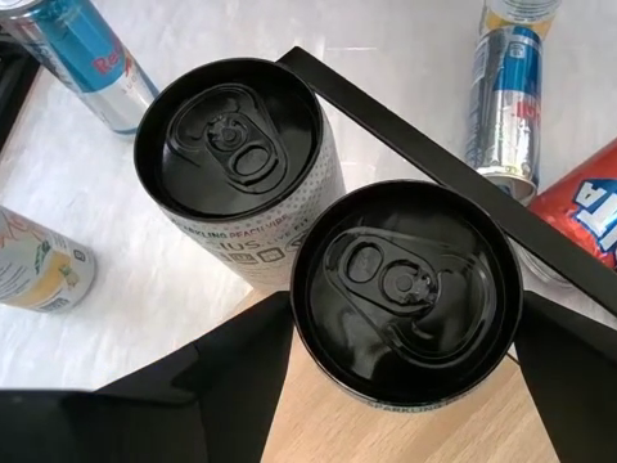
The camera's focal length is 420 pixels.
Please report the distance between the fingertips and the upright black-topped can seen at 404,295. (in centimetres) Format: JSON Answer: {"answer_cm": 1.4}
